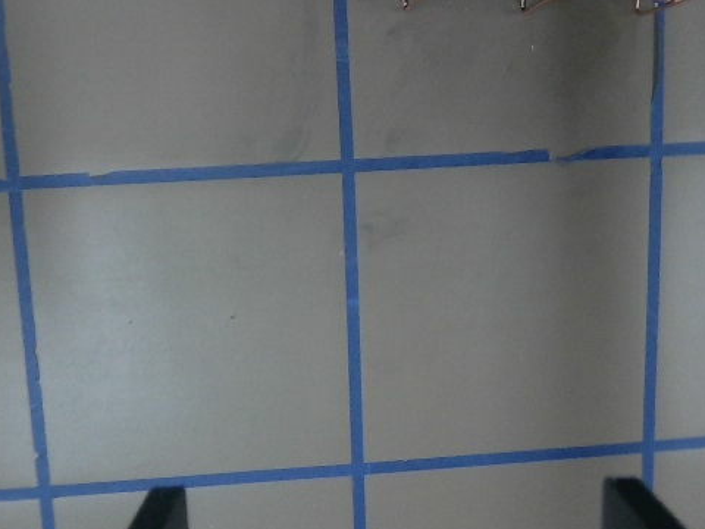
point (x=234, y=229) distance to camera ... 19.9 inches.
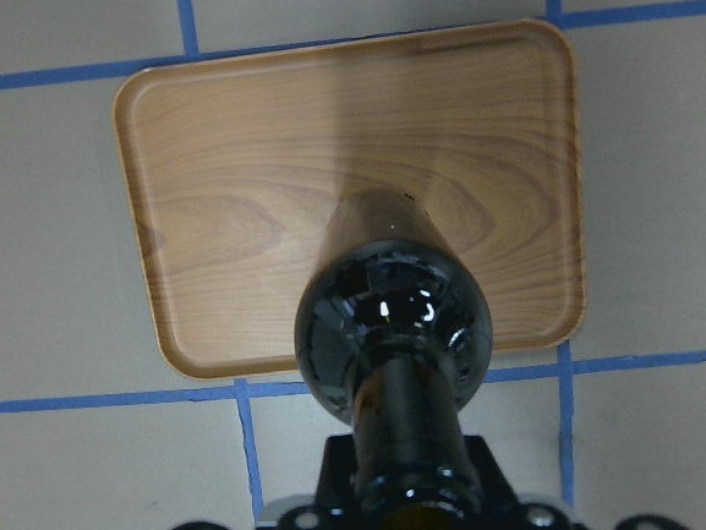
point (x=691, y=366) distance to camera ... 16.3 inches.
